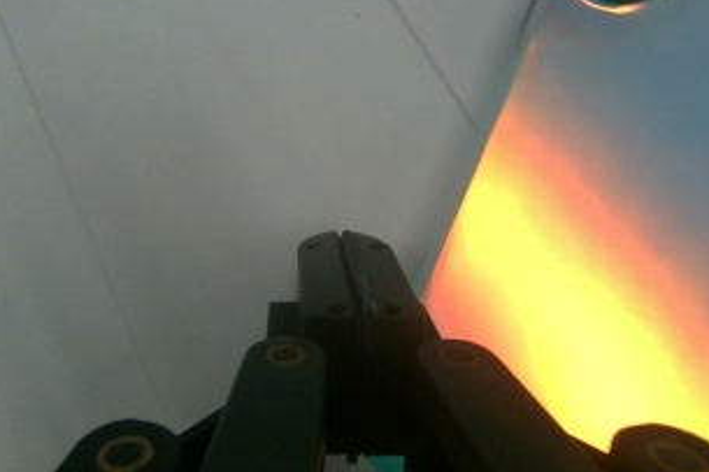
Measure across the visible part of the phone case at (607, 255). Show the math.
Actual span ~ 9.3 cm
Edges: (607, 17), (607, 440)
Span in the image = 440 - 17 = 423 px
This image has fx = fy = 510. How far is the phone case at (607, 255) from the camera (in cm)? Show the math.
Distance = focal length * actual span / span in the image = 510 * 9.3 / 423 = 11.2 cm
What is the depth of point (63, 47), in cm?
13.3
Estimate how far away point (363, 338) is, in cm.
7.6
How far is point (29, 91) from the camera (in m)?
0.13
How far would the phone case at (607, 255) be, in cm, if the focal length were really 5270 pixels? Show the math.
Distance = focal length * actual span / span in the image = 5270 * 9.3 / 423 = 115.9 cm
